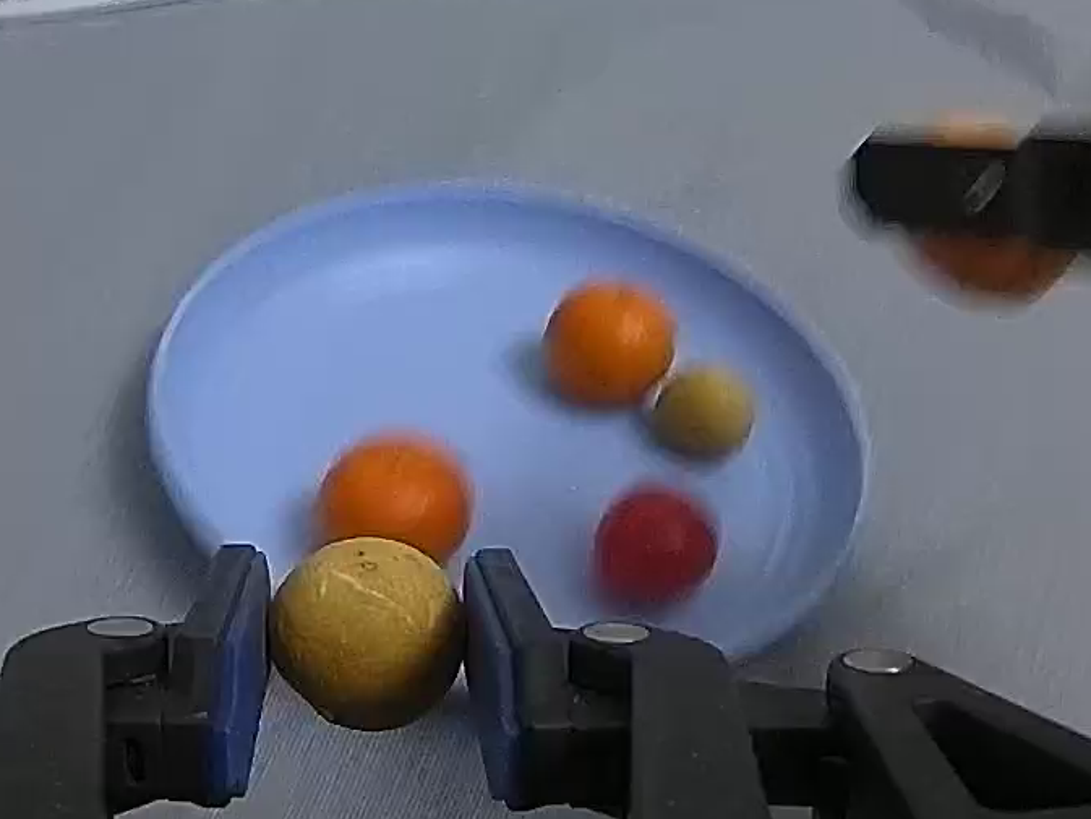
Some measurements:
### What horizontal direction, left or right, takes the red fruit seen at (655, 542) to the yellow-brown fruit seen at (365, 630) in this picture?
left

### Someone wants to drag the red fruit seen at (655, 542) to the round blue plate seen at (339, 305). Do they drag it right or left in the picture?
left

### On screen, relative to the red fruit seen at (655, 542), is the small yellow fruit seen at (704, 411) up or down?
up

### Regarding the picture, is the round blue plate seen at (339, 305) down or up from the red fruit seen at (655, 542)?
up

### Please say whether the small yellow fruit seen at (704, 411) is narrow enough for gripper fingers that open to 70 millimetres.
yes

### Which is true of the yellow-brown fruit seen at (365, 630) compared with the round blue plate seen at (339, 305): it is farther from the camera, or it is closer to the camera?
closer

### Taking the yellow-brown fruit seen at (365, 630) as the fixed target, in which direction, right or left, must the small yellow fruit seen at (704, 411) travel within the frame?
left

